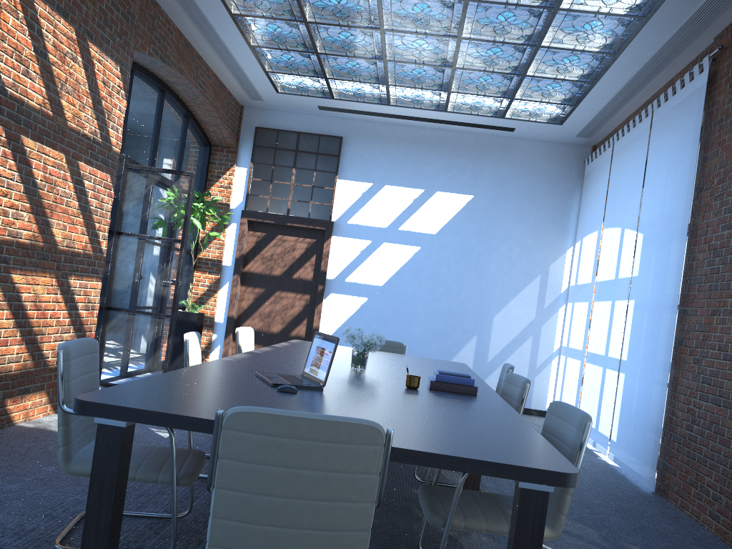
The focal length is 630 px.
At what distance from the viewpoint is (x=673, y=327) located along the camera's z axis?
541 cm

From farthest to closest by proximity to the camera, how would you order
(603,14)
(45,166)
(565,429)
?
(603,14) → (45,166) → (565,429)

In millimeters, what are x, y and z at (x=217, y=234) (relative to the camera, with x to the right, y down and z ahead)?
(-2015, -892, 8605)

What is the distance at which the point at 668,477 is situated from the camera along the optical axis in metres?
5.29

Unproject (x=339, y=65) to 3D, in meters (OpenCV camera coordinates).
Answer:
(-0.31, -2.75, 7.43)

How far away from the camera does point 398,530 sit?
145 inches

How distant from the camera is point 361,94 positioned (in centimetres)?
834

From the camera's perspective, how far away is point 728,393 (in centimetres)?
451

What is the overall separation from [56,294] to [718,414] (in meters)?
5.21

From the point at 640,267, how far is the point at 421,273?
358 cm

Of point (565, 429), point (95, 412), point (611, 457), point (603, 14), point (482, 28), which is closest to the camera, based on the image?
point (95, 412)

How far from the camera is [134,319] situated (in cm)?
697

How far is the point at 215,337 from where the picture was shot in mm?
9561

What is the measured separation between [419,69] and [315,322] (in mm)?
3897

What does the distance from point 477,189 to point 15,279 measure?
6485 mm

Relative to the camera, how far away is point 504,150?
9320mm

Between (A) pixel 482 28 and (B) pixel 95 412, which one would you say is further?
(A) pixel 482 28

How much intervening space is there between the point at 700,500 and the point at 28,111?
566 cm

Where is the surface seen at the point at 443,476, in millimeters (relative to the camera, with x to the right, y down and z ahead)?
(620, 1411, 5060)

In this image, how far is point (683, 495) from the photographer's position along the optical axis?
16.4ft

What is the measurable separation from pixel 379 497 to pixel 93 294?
4.59m

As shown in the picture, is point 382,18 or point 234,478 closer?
point 234,478

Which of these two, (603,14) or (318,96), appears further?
(318,96)
